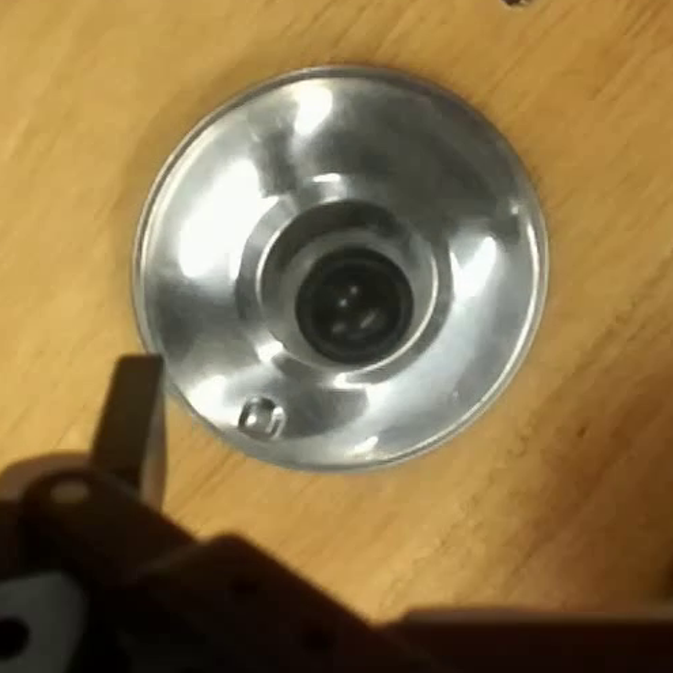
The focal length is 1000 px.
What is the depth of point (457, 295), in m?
0.226
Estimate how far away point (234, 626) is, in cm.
8.5
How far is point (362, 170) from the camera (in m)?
0.221
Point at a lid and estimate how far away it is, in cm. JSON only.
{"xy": [339, 267], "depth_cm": 20.8}
